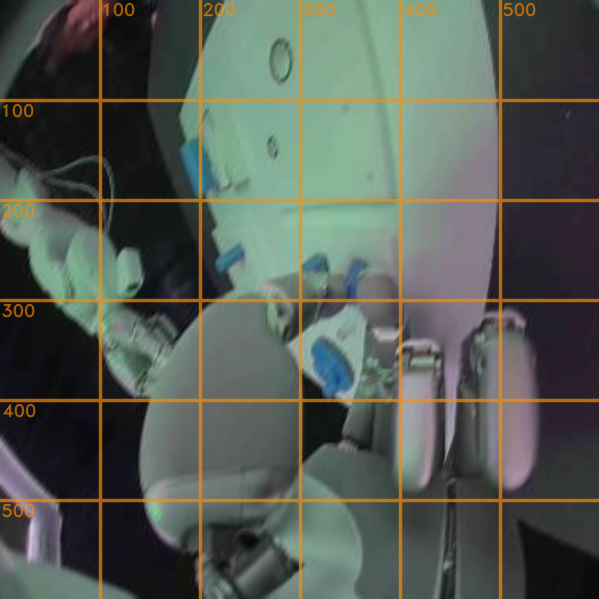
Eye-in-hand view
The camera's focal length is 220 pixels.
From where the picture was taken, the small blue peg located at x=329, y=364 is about two hundred forty-eight millimetres away.
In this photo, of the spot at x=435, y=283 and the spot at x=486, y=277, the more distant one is the spot at x=435, y=283.
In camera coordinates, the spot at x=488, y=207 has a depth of seventy-two millimetres.
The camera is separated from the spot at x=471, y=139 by sixty-six millimetres.
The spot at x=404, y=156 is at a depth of ninety-four millimetres.
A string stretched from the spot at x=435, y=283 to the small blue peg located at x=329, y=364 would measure one hundred sixty-one millimetres.
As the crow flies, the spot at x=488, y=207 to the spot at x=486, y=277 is thirty millimetres.
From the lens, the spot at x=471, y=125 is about sixty-three millimetres away.
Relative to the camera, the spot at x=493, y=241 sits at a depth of seventy-six millimetres.
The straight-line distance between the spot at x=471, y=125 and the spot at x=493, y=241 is forty-five millimetres.
